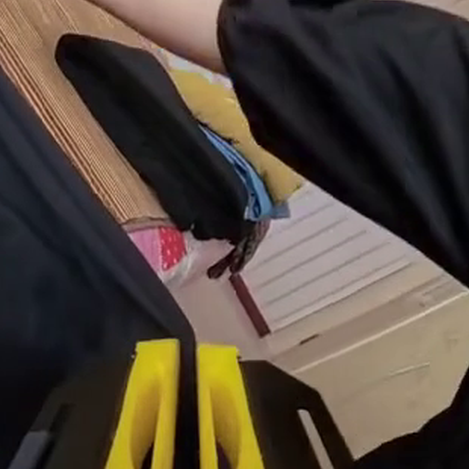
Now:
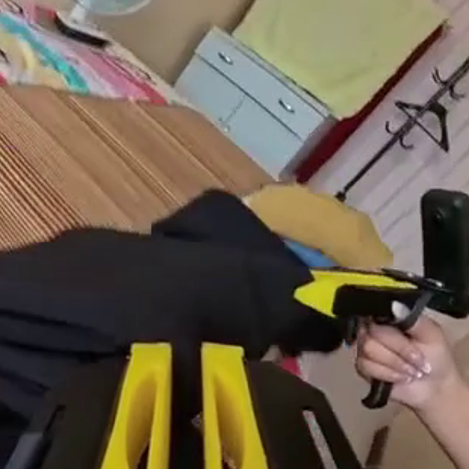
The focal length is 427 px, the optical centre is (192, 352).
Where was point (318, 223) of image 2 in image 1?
[230, 112]
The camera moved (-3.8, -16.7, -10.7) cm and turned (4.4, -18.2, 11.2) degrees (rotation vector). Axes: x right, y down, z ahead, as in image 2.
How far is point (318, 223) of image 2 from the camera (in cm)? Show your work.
Same point in image 1: (230, 112)
Lens distortion: too large to triangulate
Depth by eye ≈ 85.1 cm
